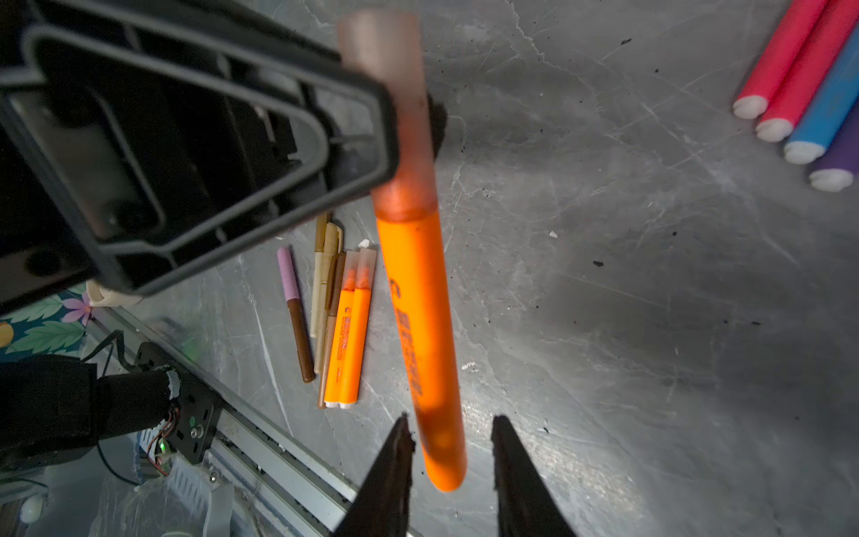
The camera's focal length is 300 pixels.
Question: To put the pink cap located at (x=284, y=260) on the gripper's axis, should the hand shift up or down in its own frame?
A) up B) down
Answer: B

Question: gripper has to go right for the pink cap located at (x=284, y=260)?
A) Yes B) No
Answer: B

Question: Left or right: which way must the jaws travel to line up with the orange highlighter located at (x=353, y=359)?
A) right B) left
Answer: B

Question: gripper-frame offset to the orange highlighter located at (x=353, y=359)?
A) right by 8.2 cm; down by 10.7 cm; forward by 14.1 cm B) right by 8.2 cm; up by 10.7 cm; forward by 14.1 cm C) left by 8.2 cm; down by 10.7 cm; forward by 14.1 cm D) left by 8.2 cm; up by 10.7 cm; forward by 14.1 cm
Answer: C

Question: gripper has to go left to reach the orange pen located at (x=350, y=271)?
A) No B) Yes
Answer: B

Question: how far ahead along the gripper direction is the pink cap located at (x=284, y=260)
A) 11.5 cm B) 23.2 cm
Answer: B

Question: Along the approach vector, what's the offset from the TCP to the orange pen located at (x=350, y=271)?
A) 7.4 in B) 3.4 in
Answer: A

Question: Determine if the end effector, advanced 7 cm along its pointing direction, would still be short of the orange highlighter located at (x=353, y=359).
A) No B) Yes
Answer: B

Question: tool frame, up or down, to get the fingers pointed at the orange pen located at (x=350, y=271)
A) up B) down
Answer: B

